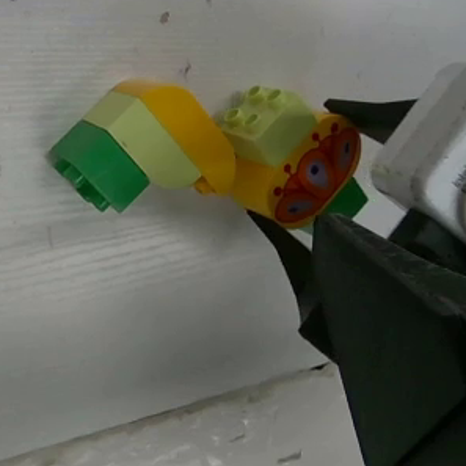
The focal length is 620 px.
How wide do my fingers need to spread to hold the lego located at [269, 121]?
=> 39mm.
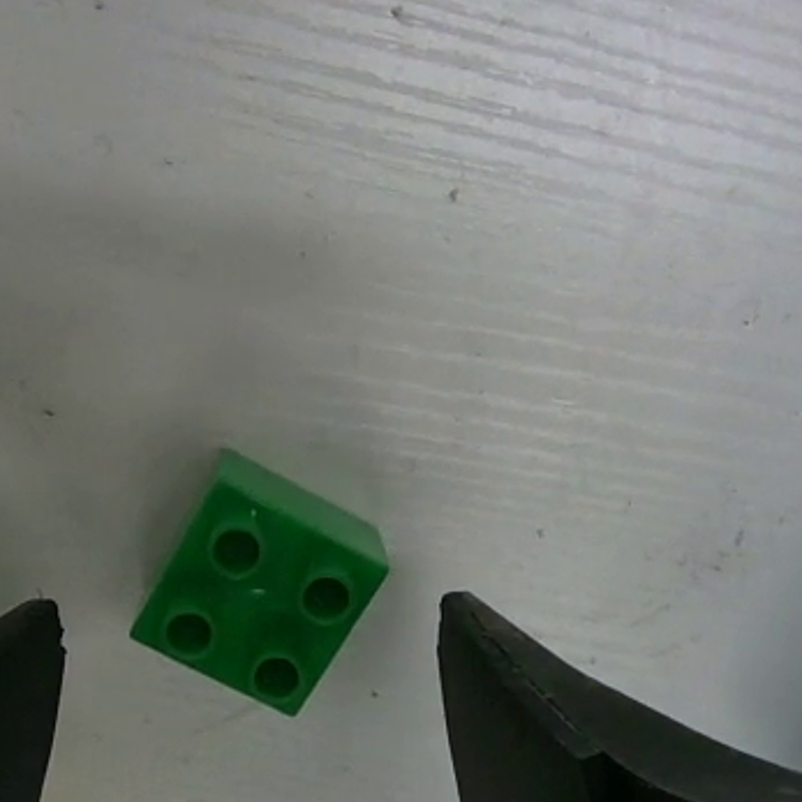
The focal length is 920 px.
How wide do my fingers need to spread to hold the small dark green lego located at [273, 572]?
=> 31mm.
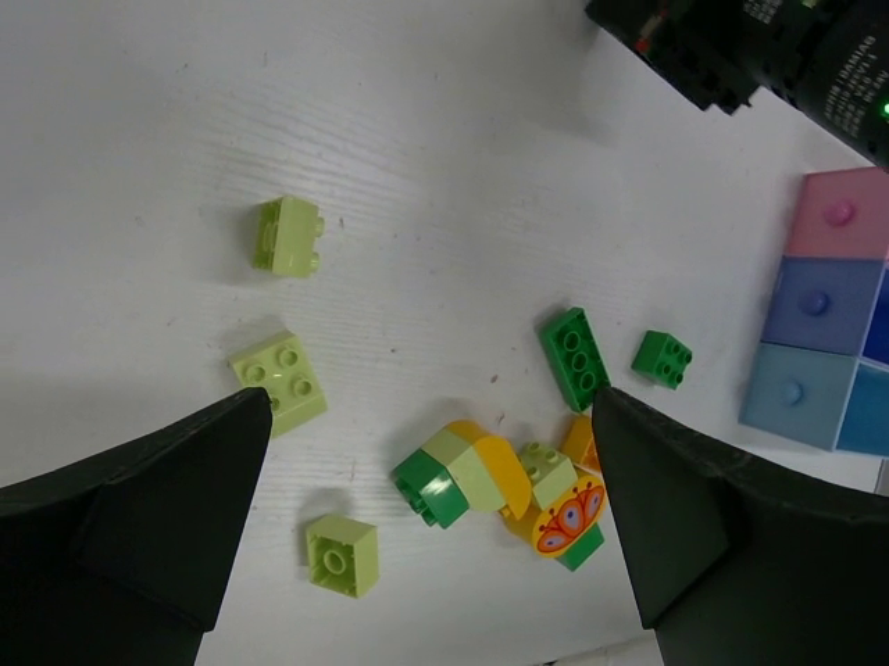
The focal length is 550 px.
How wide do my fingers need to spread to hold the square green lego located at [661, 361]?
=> 36mm.
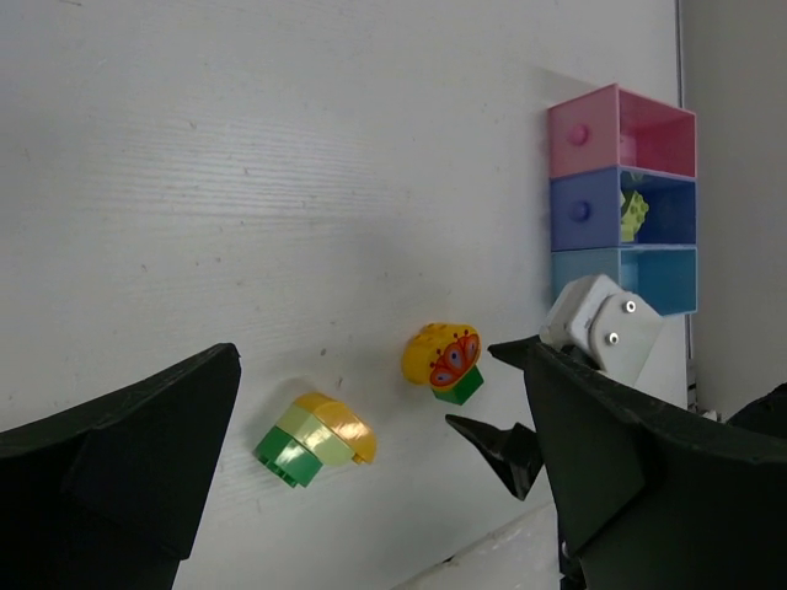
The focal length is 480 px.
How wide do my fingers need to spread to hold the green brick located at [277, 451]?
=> 24mm.
